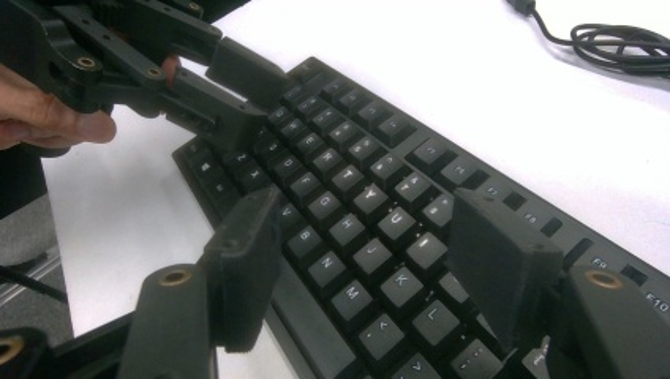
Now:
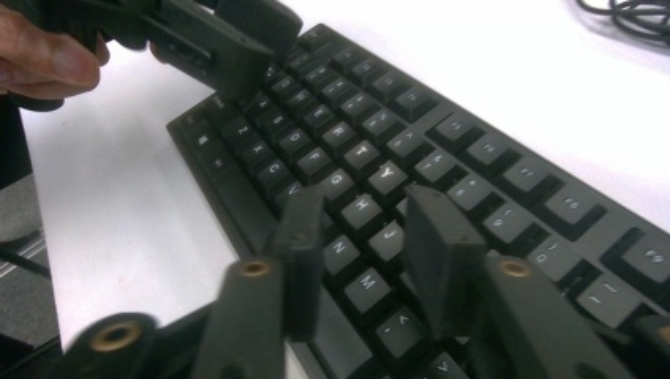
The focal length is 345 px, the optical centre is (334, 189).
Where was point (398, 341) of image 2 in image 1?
[379, 345]
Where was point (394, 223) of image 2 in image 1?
[376, 240]
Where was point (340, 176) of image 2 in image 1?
[328, 198]
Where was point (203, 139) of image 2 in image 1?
[205, 166]
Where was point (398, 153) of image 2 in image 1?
[380, 176]
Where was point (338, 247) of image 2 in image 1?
[326, 262]
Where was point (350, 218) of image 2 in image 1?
[336, 236]
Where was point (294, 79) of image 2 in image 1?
[288, 110]
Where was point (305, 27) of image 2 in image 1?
[299, 59]
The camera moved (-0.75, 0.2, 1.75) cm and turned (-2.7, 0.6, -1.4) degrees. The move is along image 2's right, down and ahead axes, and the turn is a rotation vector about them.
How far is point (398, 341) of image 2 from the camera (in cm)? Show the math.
Same point in image 1: (379, 345)
Lens distortion: small
Without the rotation = (379, 345) rotated by (2.7, -0.6, 1.4) degrees = (371, 327)
Shift in x = 371 - 398 = -27 px
Pixels from centre = 371 - 334 = 37 px
Depth = (focal length * move right - pixels from centre * move ahead) / shift = (345 * (-0.75) - 37 * 1.75) / (-27) = (-258.75 - 64.75) / (-27) = -323.5 / (-27) = 12.0 cm
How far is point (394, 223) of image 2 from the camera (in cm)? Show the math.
Same point in image 1: (376, 240)
Lens distortion: small
Without the rotation = (376, 240) rotated by (2.7, -0.6, 1.4) degrees = (371, 224)
Shift in x = 371 - 394 = -23 px
Pixels from centre = 371 - 334 = 37 px
Depth = (focal length * move right - pixels from centre * move ahead) / shift = (345 * (-0.75) - 37 * 1.75) / (-23) = (-258.75 - 64.75) / (-23) = -323.5 / (-23) = 14.1 cm
